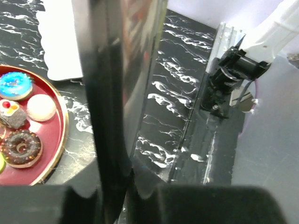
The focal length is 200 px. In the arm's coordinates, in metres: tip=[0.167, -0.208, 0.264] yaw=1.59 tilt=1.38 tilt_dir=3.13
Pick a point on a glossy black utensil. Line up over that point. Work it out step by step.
Glossy black utensil: at (110, 94)
Going straight down, the gripper lands at: (96, 191)
Offset right in the image ≈ -0.014 m (measured in the arm's xy plane; from this camera angle, the point appears right of the landing spot)
Offset up in the image ≈ -0.023 m (measured in the arm's xy plane; from this camera angle, the point appears above the landing spot)
Image right, in the arm's axes = (cos(yaw), sin(yaw)) = (cos(1.59), sin(1.59)) = (-0.019, 1.000)
Image up, in the arm's axes = (-sin(yaw), cos(yaw)) = (-1.000, -0.019)
Move = offset right × image right + offset up × image up = -0.014 × (-0.019, 1.000) + (-0.023) × (-1.000, -0.019) = (0.023, -0.014) m
Target = tip + move = (0.167, -0.208) + (0.023, -0.014) = (0.190, -0.222) m
Length of the move = √(0.023² + (-0.014)²) = 0.027 m
Lined up already (within 0.02 m)? 0.027 ≥ 0.02, so no
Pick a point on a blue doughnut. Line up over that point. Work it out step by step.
Blue doughnut: at (14, 85)
Going straight down, the gripper lands at: (96, 191)
Offset right in the image ≈ -0.180 m
Offset up in the image ≈ 0.197 m
Image right, in the arm's axes = (cos(yaw), sin(yaw)) = (cos(1.59), sin(1.59)) = (-0.019, 1.000)
Image up, in the arm's axes = (-sin(yaw), cos(yaw)) = (-1.000, -0.019)
Move = offset right × image right + offset up × image up = -0.180 × (-0.019, 1.000) + 0.197 × (-1.000, -0.019) = (-0.194, -0.184) m
Target = tip + move = (0.167, -0.208) + (-0.194, -0.184) = (-0.027, -0.392) m
Length of the move = √((-0.194)² + (-0.184)²) = 0.267 m
Lined up already (within 0.02 m)? 0.267 ≥ 0.02, so no
